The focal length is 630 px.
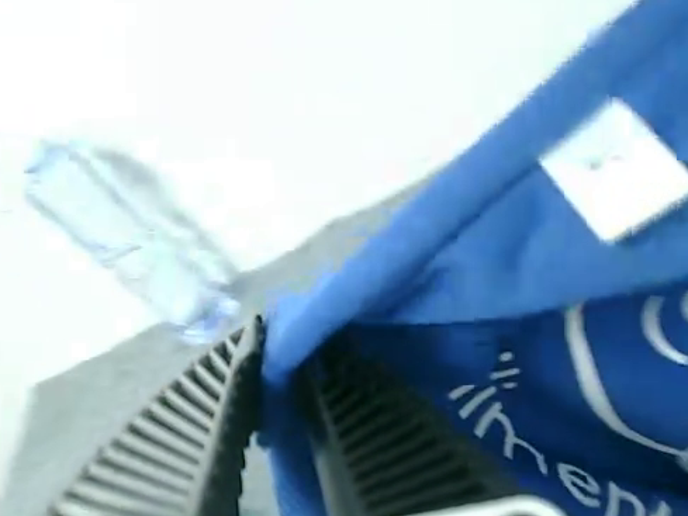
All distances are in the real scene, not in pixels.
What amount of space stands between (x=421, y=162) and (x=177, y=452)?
0.51 m

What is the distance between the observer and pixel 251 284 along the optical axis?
0.61 meters

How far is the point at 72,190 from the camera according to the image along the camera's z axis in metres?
0.49

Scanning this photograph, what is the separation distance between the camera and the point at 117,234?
524mm

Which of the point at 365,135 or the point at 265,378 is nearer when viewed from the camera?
the point at 265,378

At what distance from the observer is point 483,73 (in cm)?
53.6

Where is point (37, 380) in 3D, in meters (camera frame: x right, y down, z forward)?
(-0.336, 0.134, 0.690)

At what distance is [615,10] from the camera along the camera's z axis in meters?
0.52

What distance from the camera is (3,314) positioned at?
0.63m

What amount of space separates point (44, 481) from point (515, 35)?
1.837 ft

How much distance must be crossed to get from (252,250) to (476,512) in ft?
1.81

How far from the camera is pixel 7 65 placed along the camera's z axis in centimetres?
48.2

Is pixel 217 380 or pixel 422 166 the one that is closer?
pixel 217 380

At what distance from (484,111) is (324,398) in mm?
490

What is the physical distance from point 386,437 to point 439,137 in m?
0.49

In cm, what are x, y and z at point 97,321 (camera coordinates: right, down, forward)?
(-25.4, 6.5, 64.9)

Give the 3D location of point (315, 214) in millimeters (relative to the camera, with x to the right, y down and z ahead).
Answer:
(-27, -41, 601)

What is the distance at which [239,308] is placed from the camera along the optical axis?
595 millimetres

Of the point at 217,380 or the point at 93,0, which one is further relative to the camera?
the point at 93,0

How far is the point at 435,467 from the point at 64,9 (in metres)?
0.48

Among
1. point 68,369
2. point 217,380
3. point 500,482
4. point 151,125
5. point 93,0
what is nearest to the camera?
point 500,482

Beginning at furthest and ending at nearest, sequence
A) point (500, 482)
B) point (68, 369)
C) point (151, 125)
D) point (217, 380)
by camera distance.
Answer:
point (68, 369) → point (151, 125) → point (217, 380) → point (500, 482)

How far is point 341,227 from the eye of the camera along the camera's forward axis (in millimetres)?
601
